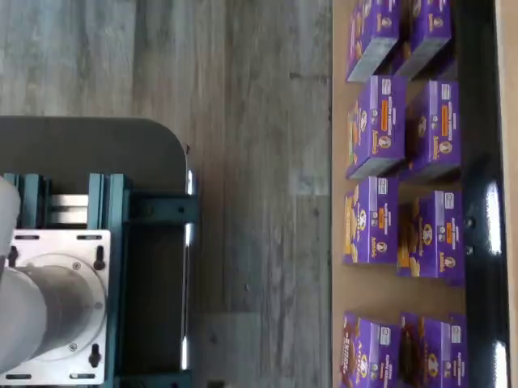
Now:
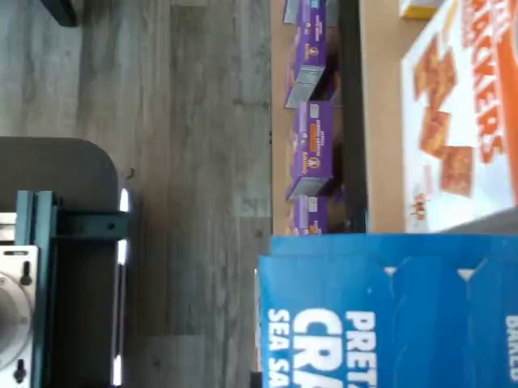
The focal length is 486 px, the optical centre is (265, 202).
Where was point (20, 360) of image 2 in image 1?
[95, 345]
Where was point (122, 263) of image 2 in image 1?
[188, 244]
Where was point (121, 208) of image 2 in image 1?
[188, 191]
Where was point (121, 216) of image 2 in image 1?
[190, 199]
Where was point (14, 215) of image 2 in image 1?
[86, 198]
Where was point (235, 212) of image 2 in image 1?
[291, 190]
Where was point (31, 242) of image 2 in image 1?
[103, 225]
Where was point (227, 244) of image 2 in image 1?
[284, 223]
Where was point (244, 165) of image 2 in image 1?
[301, 142]
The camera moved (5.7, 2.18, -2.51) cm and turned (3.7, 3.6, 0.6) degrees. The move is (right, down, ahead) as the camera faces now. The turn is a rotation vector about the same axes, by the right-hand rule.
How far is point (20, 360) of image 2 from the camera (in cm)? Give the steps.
Same point in image 1: (95, 345)
Lens distortion: small
Without the rotation = (95, 345) rotated by (-3.7, -3.6, -0.6) degrees = (57, 386)
Parallax in x = 57 − 20 = 37 px
Pixels from centre = 57 − 265 = -208 px
Depth = (focal length × move right − pixels from centre × move ahead) / parallax = (486 × 5.7 − (-208) × (-2.51)) / 37 = (2770.2 − 522.08) / 37 = 2248.12 / 37 = 60.8 cm
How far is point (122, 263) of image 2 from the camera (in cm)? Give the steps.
Same point in image 1: (188, 244)
Lens distortion: small
Without the rotation = (188, 244) rotated by (-3.7, -3.6, -0.6) degrees = (156, 278)
Parallax in x = 156 − 122 = 34 px
Pixels from centre = 156 − 265 = -109 px
Depth = (focal length × move right − pixels from centre × move ahead) / parallax = (486 × 5.7 − (-109) × (-2.51)) / 34 = (2770.2 − 273.59) / 34 = 2496.61 / 34 = 73.4 cm
